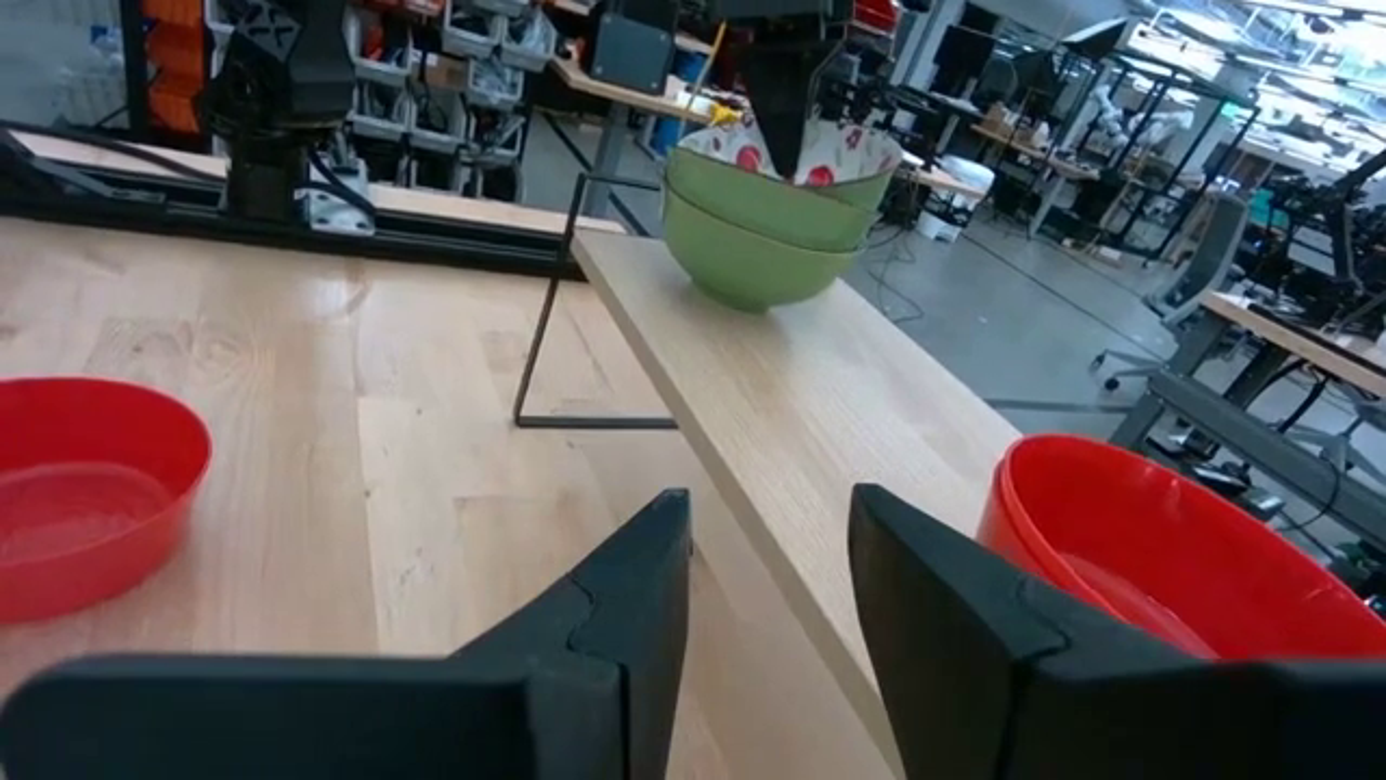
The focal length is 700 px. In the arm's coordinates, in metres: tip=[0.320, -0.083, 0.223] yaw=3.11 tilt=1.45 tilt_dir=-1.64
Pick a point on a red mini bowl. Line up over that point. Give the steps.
Red mini bowl: pixel (102, 443)
Spot straight below the gripper: below the picture
Offset right in the picture ≈ -0.259 m
Offset up in the picture ≈ 0.199 m
Picture right, in the arm's axes = (cos(yaw), sin(yaw)) = (cos(3.11), sin(3.11)) = (-1.000, 0.032)
Picture up, in the arm's axes = (-sin(yaw), cos(yaw)) = (-0.032, -1.000)
Move = offset right × picture right + offset up × picture up = -0.259 × (-1.000, 0.032) + 0.199 × (-0.032, -1.000) = (0.253, -0.207) m
Target = tip + move = (0.320, -0.083) + (0.253, -0.207) = (0.573, -0.290) m
Length of the move = √(0.253² + (-0.207)²) = 0.327 m
Lined up already (within 0.02 m)? 0.327 ≥ 0.02, so no
